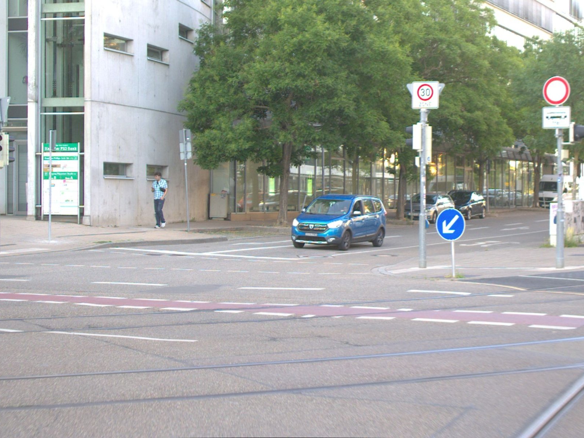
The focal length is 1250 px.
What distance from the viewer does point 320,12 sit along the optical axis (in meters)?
43.1

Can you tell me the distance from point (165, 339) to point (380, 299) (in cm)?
654

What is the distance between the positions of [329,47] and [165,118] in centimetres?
716

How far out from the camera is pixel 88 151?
4163cm

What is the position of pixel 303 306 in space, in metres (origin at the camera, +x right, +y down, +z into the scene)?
(0.18, 1.32, 19.14)

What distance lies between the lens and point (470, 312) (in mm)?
17704

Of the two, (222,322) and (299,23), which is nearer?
(222,322)

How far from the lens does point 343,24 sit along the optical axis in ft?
144

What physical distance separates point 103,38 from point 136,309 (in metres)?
24.5

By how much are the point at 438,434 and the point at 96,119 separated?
1352 inches

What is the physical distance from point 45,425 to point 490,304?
1154cm

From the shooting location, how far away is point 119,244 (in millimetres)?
37380

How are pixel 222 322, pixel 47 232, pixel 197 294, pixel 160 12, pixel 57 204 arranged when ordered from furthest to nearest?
pixel 160 12
pixel 57 204
pixel 47 232
pixel 197 294
pixel 222 322

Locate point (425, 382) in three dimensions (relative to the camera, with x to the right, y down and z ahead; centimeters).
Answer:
(115, 140, 1083)

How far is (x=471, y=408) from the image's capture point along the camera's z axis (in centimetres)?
947

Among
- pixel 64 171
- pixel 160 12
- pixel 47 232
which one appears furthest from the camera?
pixel 160 12

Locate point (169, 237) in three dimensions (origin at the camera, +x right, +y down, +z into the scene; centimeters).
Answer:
(-411, 61, 4183)

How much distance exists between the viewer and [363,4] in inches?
1756

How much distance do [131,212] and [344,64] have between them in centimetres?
897

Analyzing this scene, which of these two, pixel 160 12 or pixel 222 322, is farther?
pixel 160 12

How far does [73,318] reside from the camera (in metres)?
16.4

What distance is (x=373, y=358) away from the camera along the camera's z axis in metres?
12.5

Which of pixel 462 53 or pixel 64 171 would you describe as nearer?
pixel 64 171
